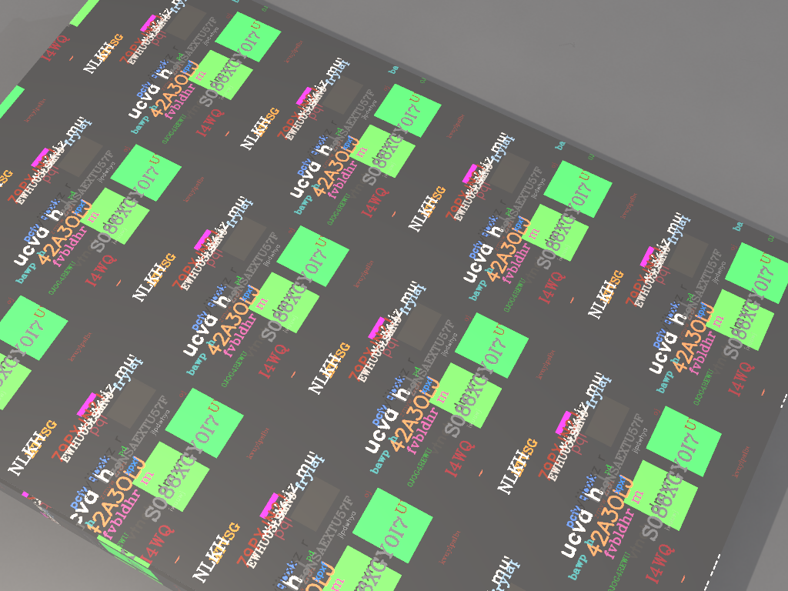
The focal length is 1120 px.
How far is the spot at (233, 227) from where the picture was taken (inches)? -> 13.0 inches
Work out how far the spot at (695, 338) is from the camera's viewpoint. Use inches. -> 12.5 inches
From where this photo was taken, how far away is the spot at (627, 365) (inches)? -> 12.3 inches
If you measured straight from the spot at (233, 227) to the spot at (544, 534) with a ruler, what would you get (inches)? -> 4.9 inches
